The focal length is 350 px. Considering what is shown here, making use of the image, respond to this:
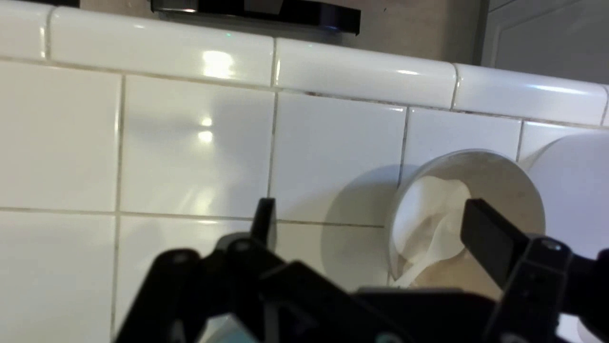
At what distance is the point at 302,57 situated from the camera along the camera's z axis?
271mm

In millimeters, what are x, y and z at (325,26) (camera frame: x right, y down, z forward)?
(56, -411, 985)

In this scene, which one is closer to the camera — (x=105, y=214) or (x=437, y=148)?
(x=105, y=214)

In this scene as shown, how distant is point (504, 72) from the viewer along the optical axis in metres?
0.309

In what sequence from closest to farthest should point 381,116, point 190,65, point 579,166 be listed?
point 190,65 < point 381,116 < point 579,166

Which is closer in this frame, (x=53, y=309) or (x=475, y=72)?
(x=53, y=309)

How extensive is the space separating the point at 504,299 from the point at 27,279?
1.016ft

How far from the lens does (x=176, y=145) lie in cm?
26.3

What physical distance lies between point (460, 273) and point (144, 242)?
0.252 meters

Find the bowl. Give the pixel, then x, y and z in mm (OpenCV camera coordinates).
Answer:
(507,190), at (154, 14, 268)

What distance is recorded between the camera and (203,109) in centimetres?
26.3

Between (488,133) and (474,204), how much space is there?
0.187 meters

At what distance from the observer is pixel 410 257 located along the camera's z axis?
0.285 m

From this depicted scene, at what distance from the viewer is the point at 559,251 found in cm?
11.3

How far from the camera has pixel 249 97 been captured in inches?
10.55

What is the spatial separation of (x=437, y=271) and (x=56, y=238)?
0.293 m

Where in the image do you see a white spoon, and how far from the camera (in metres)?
(435, 247), 0.293 metres

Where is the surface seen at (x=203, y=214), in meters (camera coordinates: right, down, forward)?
(-0.080, 0.033, 0.273)

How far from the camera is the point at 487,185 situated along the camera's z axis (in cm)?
27.8
